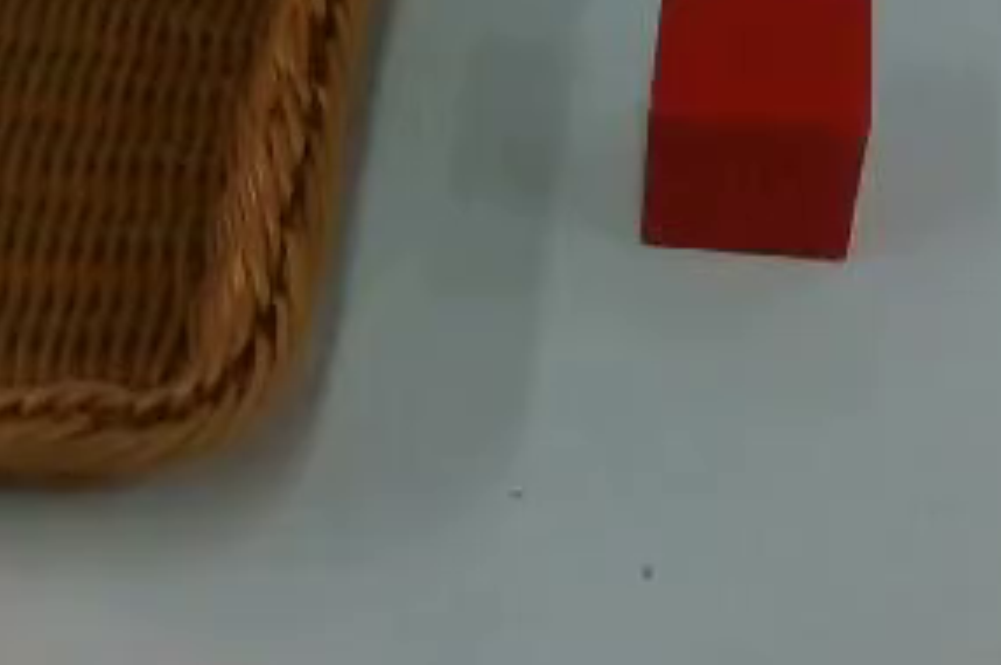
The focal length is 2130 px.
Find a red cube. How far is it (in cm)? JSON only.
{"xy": [764, 103], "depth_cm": 47.6}
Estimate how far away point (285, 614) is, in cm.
45.4
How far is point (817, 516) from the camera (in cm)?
46.3
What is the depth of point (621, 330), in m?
0.50
